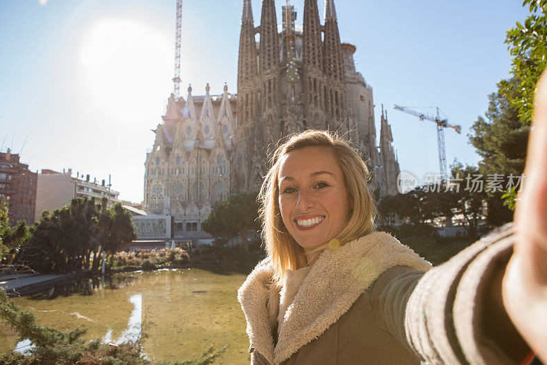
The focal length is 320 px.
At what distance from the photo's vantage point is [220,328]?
7.41m

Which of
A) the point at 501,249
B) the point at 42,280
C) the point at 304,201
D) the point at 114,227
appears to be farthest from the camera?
the point at 114,227

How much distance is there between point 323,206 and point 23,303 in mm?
11468

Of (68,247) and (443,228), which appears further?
(443,228)

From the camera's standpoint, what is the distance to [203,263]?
62.4 ft

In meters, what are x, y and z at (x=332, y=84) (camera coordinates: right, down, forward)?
(5.75, -9.44, 31.40)

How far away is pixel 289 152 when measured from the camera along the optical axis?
125cm

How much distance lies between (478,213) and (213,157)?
80.2ft

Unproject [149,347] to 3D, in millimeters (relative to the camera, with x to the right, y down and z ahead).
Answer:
(-2368, 3145, 6170)

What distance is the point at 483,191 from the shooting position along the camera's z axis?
1444 cm

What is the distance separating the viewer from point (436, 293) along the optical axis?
0.43 m

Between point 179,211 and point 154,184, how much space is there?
485cm

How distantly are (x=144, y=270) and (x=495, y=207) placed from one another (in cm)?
1792

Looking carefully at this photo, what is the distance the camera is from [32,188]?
29.0 m

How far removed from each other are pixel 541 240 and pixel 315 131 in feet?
3.42

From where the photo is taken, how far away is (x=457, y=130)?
5166cm

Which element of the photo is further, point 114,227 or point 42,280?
point 114,227

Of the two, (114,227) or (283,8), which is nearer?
(114,227)

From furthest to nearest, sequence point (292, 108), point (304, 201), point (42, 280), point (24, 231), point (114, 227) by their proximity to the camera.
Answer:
point (292, 108) → point (114, 227) → point (42, 280) → point (24, 231) → point (304, 201)

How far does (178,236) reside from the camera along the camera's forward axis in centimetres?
3192

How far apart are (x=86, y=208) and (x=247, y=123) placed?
18453mm

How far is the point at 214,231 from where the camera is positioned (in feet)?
71.7

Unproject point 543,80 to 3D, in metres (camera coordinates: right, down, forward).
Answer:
(0.24, -0.09, 0.29)
